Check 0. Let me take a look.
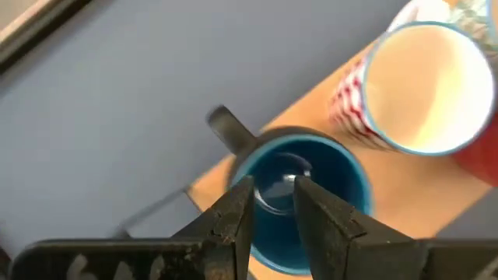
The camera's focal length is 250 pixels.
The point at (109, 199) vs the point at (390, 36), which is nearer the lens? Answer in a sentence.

Between the point at (390, 36) and the point at (109, 199), the nearer to the camera turns out to be the point at (390, 36).

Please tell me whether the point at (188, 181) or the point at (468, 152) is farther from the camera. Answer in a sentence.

Comparing how far the point at (188, 181) and the point at (468, 152) are from the camera, the farther is the point at (188, 181).

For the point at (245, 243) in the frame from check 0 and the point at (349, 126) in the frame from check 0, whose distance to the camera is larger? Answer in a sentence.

Ranking the point at (245, 243) in the frame from check 0 and the point at (349, 126) in the frame from check 0 by depth, the farther comes out as the point at (349, 126) in the frame from check 0.

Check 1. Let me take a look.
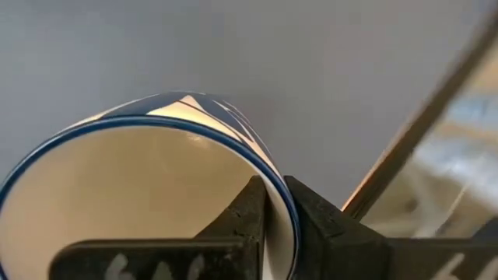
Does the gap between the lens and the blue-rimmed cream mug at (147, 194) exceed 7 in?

no

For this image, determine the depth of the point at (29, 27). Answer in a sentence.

The distance from the camera to the point at (29, 27) is 5.5 in.

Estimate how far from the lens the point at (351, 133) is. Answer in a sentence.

The point at (351, 133) has a depth from the camera of 7.7 in.

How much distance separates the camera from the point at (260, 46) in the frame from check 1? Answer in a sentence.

The estimated depth of the point at (260, 46) in the frame from check 1 from the camera is 6.5 in.

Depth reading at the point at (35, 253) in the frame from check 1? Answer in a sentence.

The camera is separated from the point at (35, 253) in the frame from check 1 by 3.7 in.

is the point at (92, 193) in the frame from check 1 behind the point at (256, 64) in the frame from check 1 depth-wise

no

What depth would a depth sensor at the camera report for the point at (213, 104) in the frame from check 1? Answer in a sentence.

The range from the camera to the point at (213, 104) in the frame from check 1 is 6.5 in.

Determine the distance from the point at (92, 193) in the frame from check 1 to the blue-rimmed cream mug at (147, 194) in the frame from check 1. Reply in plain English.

Straight-line distance, the point at (92, 193) in the frame from check 1 to the blue-rimmed cream mug at (147, 194) in the frame from check 1: 0.9 in.

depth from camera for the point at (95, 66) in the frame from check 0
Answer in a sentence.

From where the picture was taken, the point at (95, 66) in the frame from check 0 is about 12.4 in away.

